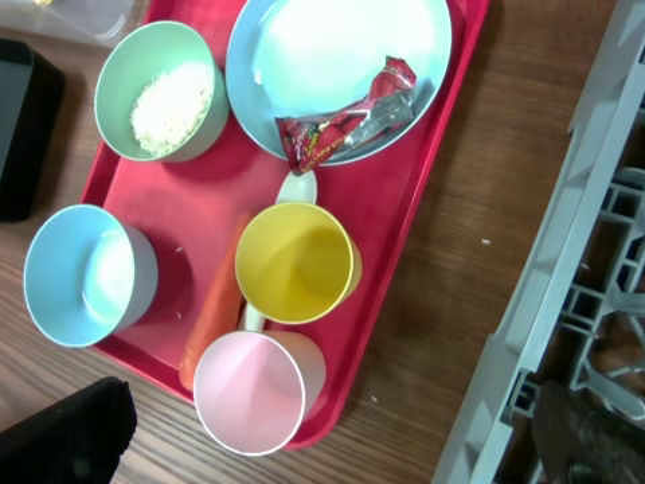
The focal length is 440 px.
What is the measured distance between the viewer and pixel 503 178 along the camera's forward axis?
317 millimetres

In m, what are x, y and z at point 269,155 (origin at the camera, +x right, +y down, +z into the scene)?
(-0.045, -0.074, 0.374)

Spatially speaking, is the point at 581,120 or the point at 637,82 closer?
the point at 637,82

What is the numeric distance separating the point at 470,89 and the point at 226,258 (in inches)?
9.16

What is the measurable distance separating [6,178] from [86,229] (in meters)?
0.100

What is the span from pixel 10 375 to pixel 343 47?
0.455 metres

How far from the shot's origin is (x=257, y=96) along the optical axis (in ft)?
1.234

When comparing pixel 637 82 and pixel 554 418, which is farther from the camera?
pixel 637 82

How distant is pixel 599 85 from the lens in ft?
0.856

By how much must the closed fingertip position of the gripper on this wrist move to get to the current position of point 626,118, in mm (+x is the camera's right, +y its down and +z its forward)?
(147, -94, 112)

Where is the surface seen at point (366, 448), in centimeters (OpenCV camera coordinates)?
(3.3, 15.7, 33.0)

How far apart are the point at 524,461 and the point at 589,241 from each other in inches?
6.21

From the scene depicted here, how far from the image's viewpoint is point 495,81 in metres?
0.325

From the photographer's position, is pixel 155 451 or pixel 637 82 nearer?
pixel 637 82

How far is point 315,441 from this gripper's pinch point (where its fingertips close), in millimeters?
263

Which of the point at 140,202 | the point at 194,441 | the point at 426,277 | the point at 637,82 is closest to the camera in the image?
the point at 637,82

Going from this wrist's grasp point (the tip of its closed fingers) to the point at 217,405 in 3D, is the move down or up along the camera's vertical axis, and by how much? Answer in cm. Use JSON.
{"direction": "down", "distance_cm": 7.4}

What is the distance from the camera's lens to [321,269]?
1.126 feet

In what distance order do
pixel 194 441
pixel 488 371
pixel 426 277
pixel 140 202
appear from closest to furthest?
pixel 488 371, pixel 426 277, pixel 194 441, pixel 140 202

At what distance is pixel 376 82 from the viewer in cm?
31.3

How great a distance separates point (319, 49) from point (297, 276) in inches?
7.53

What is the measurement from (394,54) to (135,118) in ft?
0.779

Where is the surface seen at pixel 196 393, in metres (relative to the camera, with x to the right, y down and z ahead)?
(-0.080, 0.097, 0.279)

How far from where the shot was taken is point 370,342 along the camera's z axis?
1.102 feet

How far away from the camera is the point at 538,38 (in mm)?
318

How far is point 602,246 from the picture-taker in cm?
29.0

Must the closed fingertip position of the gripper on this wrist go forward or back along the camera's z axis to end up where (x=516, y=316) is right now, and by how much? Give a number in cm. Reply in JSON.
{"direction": "forward", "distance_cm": 16.0}
